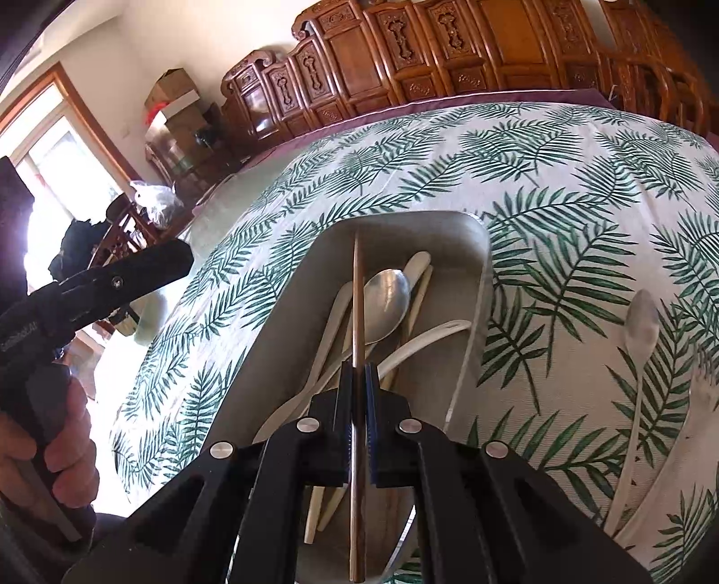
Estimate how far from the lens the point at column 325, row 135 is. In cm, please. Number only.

106.2

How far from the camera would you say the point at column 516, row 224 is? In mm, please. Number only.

197

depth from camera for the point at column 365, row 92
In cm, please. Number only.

99.4

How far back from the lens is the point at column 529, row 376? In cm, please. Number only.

13.1

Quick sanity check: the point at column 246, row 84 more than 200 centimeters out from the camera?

no

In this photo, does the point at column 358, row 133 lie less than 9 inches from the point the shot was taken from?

no

